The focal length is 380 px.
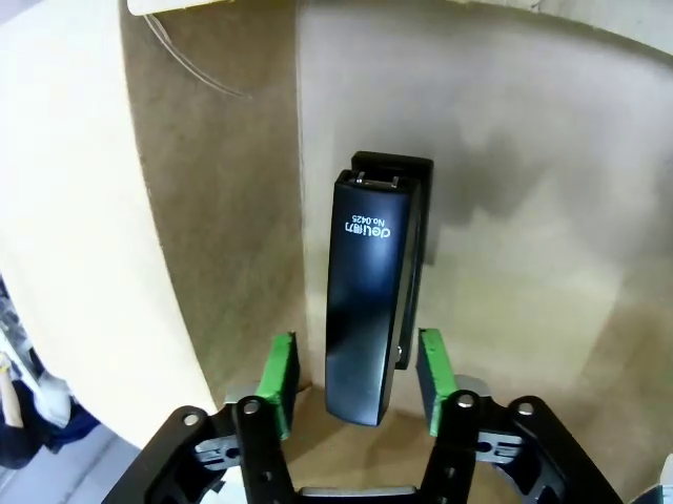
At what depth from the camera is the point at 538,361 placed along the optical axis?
175 mm

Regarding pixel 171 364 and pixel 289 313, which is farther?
pixel 289 313

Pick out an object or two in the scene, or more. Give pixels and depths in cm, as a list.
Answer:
- black stapler (368, 295): 13.9 cm

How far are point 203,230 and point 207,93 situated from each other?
4.4cm

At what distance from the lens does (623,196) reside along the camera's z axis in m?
0.118

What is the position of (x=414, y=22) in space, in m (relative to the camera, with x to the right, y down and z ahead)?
(0.028, -0.085, 0.116)

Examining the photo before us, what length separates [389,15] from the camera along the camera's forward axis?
11.8 cm

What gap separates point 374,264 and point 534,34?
0.101 m

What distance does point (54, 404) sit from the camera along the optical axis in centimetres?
158.6

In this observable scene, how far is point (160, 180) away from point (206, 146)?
21 mm

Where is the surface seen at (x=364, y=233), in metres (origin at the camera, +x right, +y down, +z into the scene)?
(0.010, -0.009, 0.130)

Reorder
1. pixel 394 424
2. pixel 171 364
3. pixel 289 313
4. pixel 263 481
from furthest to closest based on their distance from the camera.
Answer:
pixel 394 424
pixel 289 313
pixel 171 364
pixel 263 481

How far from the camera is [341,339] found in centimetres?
15.1

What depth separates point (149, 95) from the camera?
84 mm

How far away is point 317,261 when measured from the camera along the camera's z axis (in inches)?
7.57

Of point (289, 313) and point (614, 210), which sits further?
point (289, 313)

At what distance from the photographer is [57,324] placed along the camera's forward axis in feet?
0.572

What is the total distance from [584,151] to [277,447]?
14.1 cm
